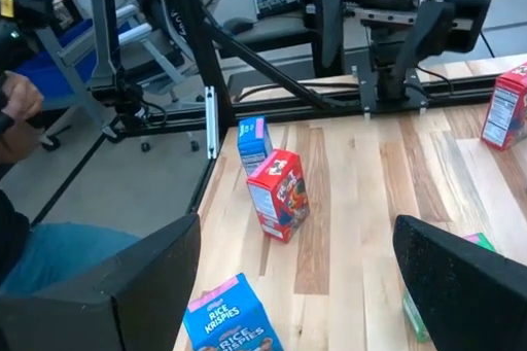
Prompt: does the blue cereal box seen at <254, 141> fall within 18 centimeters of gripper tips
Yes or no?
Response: no

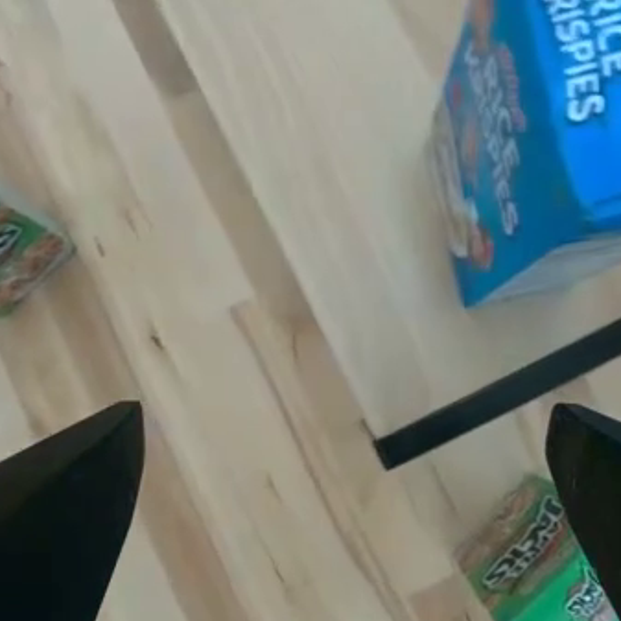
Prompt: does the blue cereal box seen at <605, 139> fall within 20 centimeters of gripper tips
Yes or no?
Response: yes

